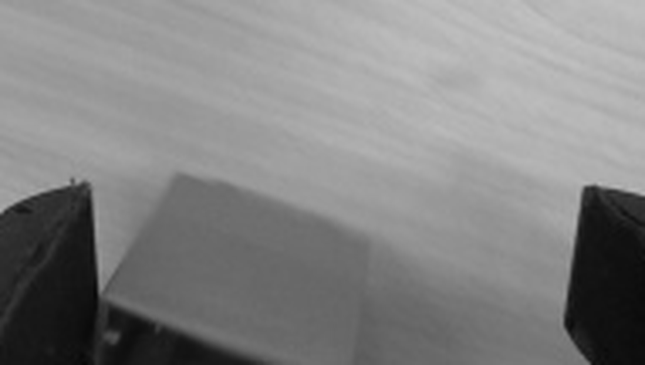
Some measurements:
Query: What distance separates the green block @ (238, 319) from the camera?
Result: Measured from the camera, the green block @ (238, 319) is 10.0 cm away.
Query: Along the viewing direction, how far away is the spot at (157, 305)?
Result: The scene depth at the spot at (157, 305) is 8.3 cm.
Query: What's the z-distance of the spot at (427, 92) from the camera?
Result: The range from the camera to the spot at (427, 92) is 13.1 cm.
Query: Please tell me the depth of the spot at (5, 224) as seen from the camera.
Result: The scene depth at the spot at (5, 224) is 7.9 cm.
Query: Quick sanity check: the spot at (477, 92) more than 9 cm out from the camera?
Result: Yes.
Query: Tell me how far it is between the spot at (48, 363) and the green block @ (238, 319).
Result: In the real scene, the spot at (48, 363) and the green block @ (238, 319) are separated by 3.0 cm, point to point.
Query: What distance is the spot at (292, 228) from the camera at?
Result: The spot at (292, 228) is at a depth of 12.0 cm.
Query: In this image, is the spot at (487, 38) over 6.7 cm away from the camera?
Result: Yes.
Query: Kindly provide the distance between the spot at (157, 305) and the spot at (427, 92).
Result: The direct distance between the spot at (157, 305) and the spot at (427, 92) works out to 6.8 cm.
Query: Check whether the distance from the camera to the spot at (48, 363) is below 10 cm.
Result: Yes.
